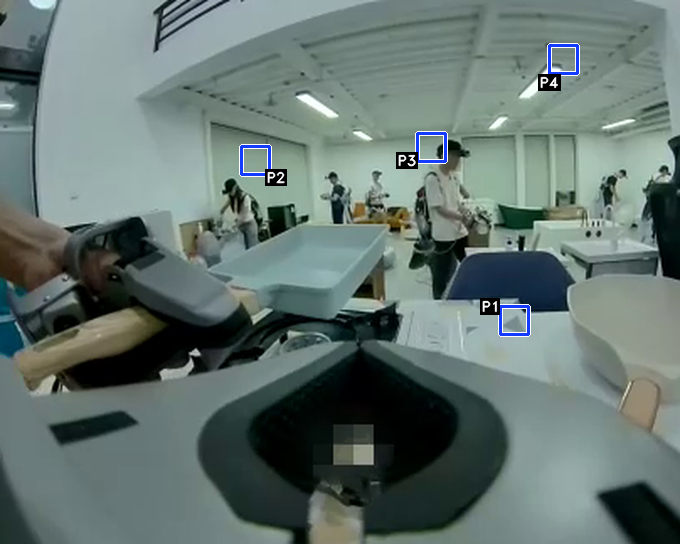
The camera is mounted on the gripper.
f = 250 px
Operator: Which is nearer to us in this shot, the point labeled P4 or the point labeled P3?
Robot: the point labeled P4
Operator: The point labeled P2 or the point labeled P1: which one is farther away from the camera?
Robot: the point labeled P2
